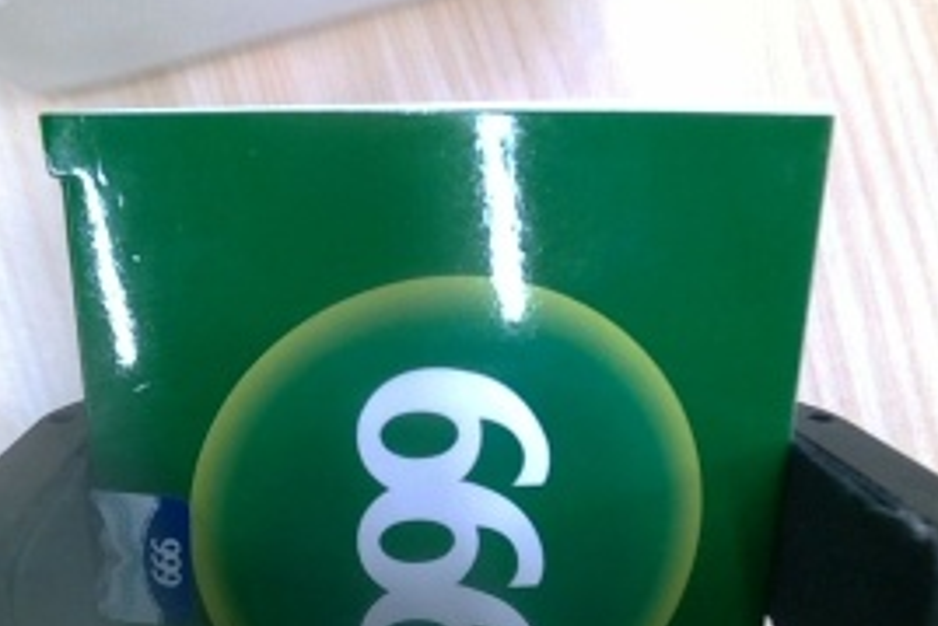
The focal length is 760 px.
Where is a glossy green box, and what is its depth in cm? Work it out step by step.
Position in the image: (442, 313)
Endpoints: (91, 459), (780, 455)
Size in pixels = sqrt((780 - 91)^2 + (459 - 455)^2) = 689 px
Real size: about 7.3 cm
Depth = focal length * real size / size in pixels = 760 * 7.3 / 689 = 8.1 cm
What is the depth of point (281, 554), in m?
0.081
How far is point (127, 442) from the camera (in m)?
0.079
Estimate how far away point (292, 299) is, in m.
0.075
